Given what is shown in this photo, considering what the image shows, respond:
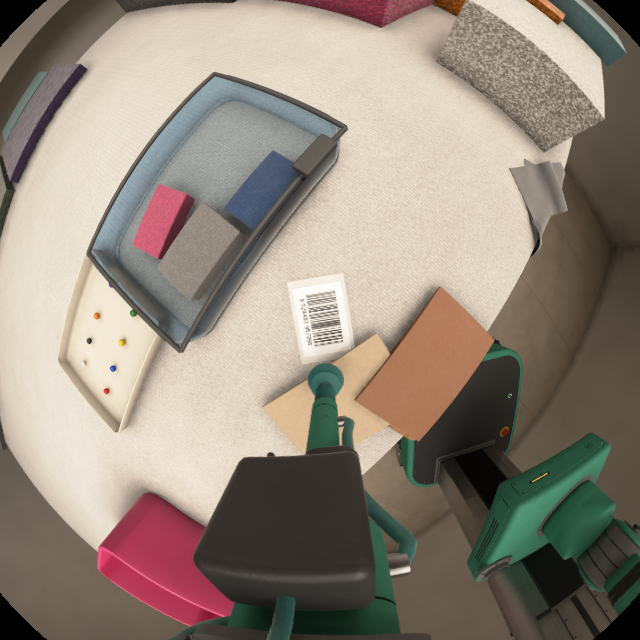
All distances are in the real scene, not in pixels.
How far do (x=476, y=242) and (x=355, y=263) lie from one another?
15.1 centimetres

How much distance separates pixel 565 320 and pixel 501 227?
1357 millimetres

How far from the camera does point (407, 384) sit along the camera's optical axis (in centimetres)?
25.2

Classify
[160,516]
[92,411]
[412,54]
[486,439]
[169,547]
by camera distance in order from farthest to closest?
1. [486,439]
2. [92,411]
3. [160,516]
4. [169,547]
5. [412,54]

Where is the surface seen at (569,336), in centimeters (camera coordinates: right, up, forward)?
(144.6, -9.6, 95.9)

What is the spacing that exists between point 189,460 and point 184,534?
16.4cm

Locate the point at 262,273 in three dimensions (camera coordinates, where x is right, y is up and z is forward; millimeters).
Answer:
(-61, 49, 262)

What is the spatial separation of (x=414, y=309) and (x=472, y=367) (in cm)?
9.8

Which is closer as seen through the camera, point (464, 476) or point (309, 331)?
point (309, 331)

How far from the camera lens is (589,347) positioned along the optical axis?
34.65 inches

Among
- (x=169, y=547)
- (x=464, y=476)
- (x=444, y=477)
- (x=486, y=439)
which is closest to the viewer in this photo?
(x=169, y=547)

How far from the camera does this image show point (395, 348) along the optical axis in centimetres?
25.0

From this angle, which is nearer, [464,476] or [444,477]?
[464,476]

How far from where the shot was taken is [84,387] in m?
0.28

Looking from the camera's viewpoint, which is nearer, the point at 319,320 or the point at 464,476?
the point at 319,320

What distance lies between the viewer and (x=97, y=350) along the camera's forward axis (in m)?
0.28

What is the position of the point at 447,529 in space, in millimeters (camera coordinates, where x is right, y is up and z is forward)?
(764, -1255, 1013)

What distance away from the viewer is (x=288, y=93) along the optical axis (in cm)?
23.1

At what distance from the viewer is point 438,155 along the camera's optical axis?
0.777 ft

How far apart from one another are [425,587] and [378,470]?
0.88m

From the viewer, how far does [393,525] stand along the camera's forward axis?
0.06 m

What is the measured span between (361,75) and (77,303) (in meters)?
0.53

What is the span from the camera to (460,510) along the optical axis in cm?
55.5
